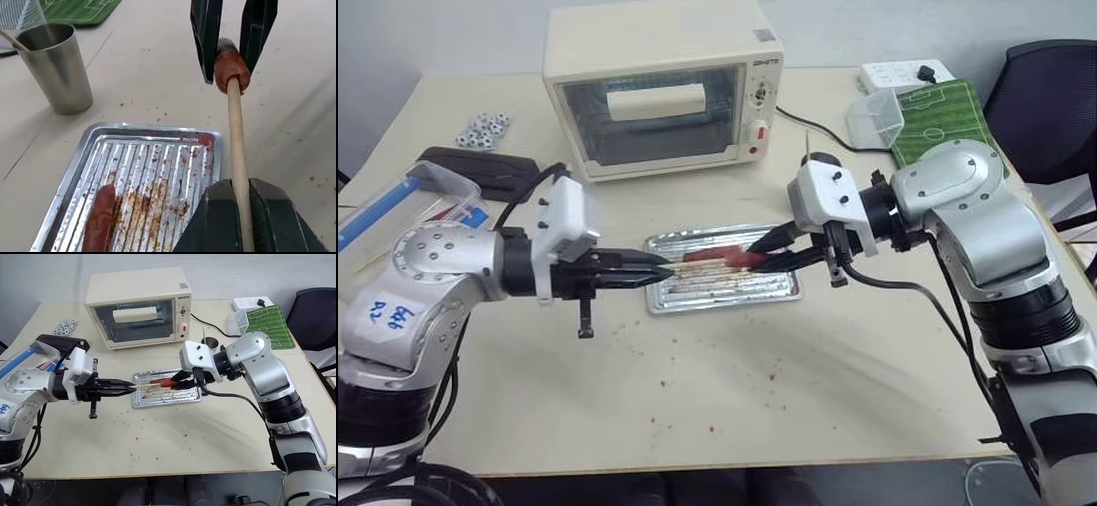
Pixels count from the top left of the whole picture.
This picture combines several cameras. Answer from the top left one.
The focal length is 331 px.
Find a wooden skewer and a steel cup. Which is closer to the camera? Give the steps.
Wooden skewer: pixel (240, 152), depth ≈ 10.6 cm
Steel cup: pixel (57, 67), depth ≈ 33.9 cm
Comparison: 10.6 < 33.9
Answer: wooden skewer
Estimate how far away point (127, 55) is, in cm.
46.7
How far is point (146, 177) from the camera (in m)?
0.30
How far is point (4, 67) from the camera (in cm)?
46.0
